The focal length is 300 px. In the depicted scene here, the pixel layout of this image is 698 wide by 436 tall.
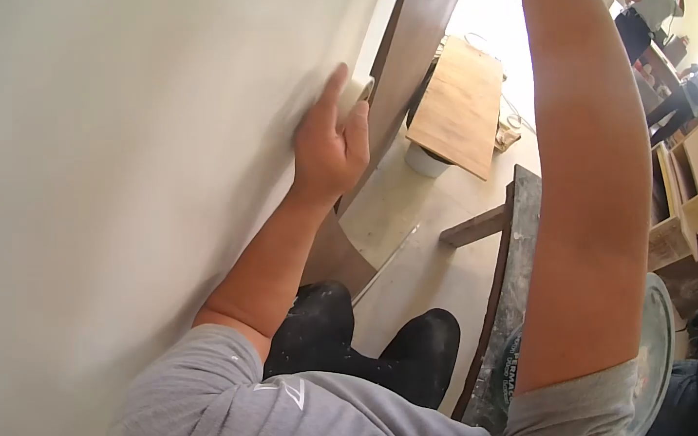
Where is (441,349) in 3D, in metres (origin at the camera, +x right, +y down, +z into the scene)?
(0.209, 0.295, 0.602)

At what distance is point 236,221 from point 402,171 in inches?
35.83

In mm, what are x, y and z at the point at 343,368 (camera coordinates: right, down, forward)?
(-7, 284, 515)

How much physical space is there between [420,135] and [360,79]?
0.49m

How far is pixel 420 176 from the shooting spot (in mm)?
1179

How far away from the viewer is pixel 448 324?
666 millimetres

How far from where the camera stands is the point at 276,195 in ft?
1.30

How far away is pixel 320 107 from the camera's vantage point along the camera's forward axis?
0.28 metres

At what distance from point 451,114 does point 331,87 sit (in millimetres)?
622

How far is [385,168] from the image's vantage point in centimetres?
117.2

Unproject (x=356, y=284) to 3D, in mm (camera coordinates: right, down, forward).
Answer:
(27, 225, 990)

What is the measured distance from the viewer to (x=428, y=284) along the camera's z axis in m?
1.03

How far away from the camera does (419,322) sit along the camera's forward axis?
0.67m

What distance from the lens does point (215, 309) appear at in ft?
1.10

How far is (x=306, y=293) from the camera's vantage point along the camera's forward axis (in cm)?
69.6
